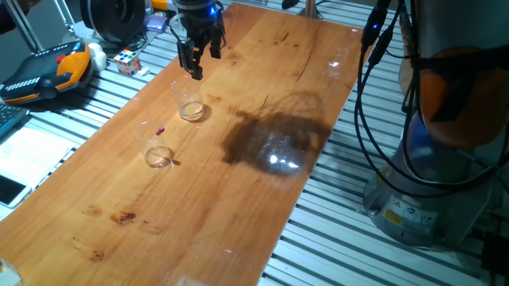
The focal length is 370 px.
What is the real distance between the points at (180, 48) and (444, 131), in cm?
50.0
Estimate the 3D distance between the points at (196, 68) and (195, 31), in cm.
8.5
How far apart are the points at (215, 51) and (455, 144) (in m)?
0.552
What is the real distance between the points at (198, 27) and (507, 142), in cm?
55.6
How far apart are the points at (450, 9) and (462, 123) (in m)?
0.147
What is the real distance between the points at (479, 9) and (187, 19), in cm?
49.5
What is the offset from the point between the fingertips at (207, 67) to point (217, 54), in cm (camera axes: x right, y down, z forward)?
2.2, -3.4, 1.8
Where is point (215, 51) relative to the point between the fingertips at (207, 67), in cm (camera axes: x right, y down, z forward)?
1.7, -4.0, 1.4
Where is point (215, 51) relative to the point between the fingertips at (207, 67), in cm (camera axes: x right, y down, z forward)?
1.9, -4.0, 1.3
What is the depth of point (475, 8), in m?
0.434
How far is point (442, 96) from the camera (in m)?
0.487
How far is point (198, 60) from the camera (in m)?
0.774
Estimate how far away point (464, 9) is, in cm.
43.9
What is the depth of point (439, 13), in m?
0.458
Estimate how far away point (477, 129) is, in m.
0.482
